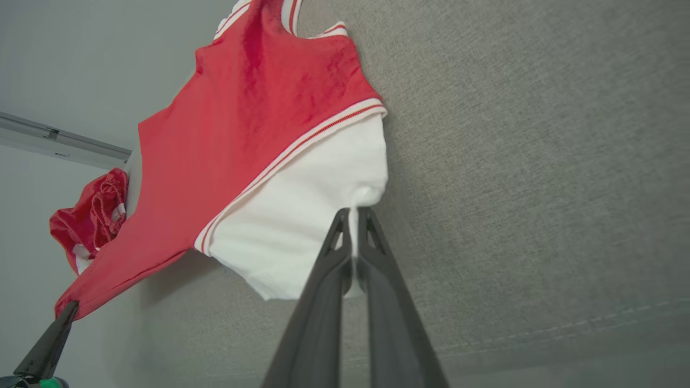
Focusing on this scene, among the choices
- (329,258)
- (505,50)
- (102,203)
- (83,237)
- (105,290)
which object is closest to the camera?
(329,258)

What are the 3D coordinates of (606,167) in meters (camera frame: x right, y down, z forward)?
(0.118, -0.012, 0.113)

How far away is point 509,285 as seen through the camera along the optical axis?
13.2 centimetres

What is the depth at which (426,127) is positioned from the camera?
162 mm

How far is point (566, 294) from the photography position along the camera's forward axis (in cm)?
12.0

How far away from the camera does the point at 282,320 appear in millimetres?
210

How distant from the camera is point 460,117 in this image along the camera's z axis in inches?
5.97

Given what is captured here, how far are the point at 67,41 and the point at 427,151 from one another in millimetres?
1017

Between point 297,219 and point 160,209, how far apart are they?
0.247 meters

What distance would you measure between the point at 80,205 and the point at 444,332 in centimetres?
68.3

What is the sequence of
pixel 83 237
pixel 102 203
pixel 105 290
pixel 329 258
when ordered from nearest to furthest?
pixel 329 258 → pixel 105 290 → pixel 102 203 → pixel 83 237

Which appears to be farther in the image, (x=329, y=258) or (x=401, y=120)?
(x=401, y=120)

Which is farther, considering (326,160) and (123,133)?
(123,133)

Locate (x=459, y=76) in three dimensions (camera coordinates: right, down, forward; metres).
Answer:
(0.069, -0.070, 0.156)

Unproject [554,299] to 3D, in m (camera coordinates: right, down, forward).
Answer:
(0.101, 0.051, 0.122)

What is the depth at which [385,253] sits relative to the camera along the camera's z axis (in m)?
0.081

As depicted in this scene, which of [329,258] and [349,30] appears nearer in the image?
[329,258]

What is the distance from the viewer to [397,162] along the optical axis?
0.169 m

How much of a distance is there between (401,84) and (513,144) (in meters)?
0.080

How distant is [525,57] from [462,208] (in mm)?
88

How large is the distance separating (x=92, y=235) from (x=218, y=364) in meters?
0.469

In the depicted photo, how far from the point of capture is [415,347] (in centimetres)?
5.4

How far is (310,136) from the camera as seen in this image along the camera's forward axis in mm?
176
